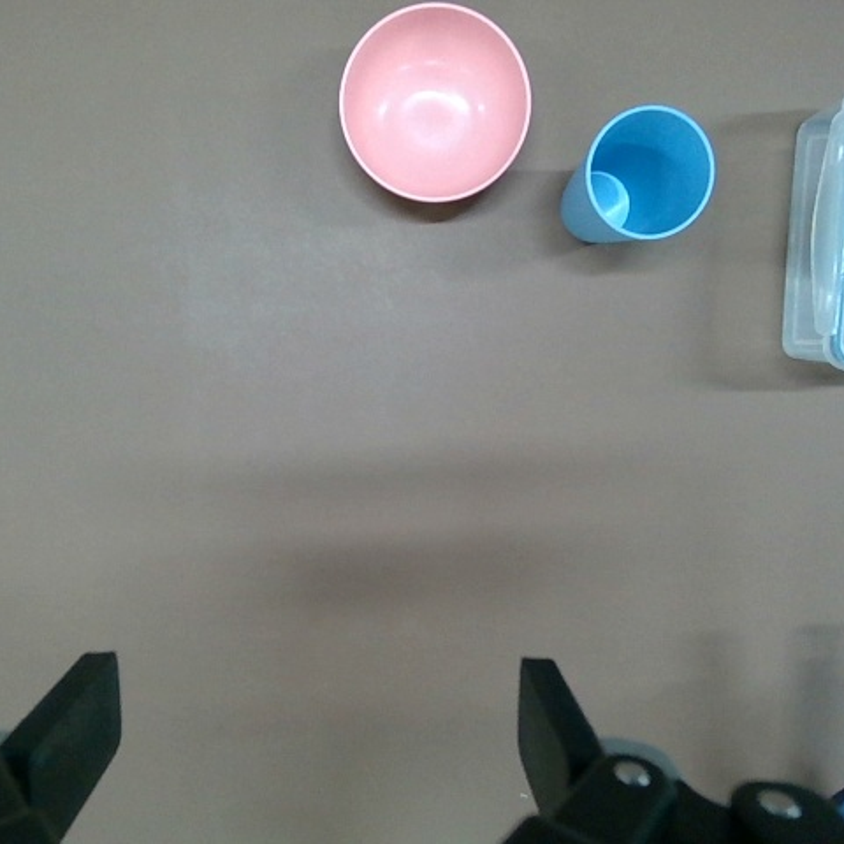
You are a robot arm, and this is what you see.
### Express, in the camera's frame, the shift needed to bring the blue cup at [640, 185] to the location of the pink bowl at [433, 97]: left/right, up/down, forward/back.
158 mm to the left / 68 mm up / 2 mm forward

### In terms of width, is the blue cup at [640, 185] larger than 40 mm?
yes

